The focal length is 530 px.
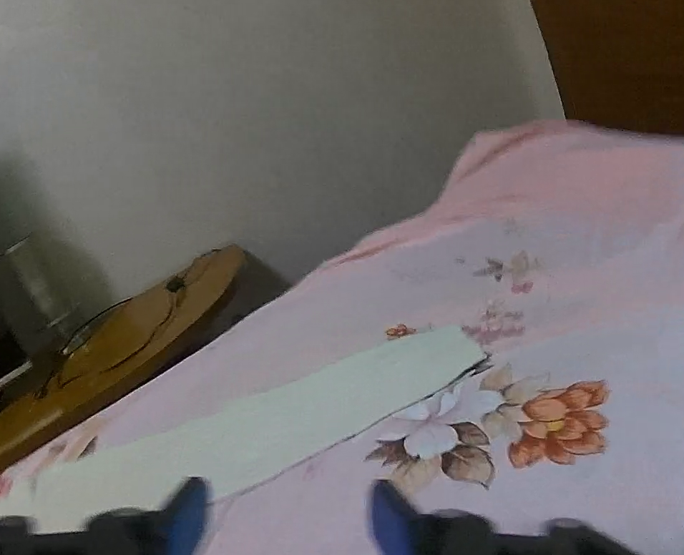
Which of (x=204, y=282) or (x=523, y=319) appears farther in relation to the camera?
(x=204, y=282)

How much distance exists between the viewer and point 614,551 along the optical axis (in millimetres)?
72

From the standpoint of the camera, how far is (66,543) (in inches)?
2.82

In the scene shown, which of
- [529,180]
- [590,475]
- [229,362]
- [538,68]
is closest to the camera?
[590,475]

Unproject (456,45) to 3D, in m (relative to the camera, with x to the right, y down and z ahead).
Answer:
(0.344, -0.696, 1.450)

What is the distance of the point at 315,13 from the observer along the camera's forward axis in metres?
1.264

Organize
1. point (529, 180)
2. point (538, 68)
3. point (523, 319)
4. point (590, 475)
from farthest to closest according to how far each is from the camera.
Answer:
point (538, 68)
point (529, 180)
point (523, 319)
point (590, 475)

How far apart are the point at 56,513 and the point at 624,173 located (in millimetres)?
749

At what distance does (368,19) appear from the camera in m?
1.327

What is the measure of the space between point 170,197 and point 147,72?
31.1 centimetres

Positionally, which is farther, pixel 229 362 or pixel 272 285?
pixel 272 285

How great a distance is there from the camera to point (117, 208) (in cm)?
116.4

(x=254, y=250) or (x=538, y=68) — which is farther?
(x=538, y=68)

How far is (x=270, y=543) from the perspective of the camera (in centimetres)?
32.2

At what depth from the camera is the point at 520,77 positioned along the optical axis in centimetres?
156.7

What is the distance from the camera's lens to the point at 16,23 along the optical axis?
95.6 cm

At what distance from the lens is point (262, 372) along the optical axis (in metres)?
0.537

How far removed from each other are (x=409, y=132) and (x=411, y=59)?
8.52 inches

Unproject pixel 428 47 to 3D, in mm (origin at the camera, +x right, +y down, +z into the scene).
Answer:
(254, -665, 1415)

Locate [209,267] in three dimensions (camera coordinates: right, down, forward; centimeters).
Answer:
(-30.0, -2.7, 119.4)

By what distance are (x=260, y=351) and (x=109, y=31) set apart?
935mm

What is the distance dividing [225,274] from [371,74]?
68.1 cm

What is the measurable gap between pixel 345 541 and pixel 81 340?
96.1 cm
